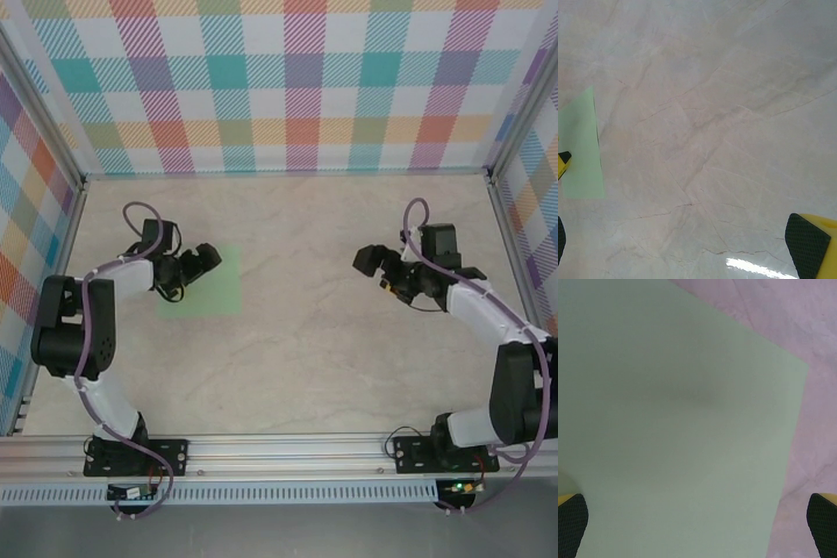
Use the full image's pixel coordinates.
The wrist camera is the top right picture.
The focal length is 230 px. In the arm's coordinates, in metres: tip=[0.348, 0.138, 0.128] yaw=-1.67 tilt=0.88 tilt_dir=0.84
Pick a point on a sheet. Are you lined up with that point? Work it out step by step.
Sheet: pixel (581, 148)
Where the gripper would land, going straight down: (781, 185)
Gap right in the picture ≈ -0.367 m
Gap up in the picture ≈ 0.027 m
Picture right, in the arm's axes = (cos(yaw), sin(yaw)) = (cos(-1.67), sin(-1.67)) = (-0.099, -0.995)
Picture up, in the arm's axes = (-sin(yaw), cos(yaw)) = (0.995, -0.099)
Move = gap right × picture right + gap up × picture up = -0.367 × (-0.099, -0.995) + 0.027 × (0.995, -0.099) = (0.063, 0.362) m
Target = tip + move = (0.348, 0.138) + (0.063, 0.362) = (0.411, 0.500) m
Length of the move = √(0.063² + 0.362²) = 0.367 m
Lined up (within 0.02 m)? 0.367 ≥ 0.02, so no
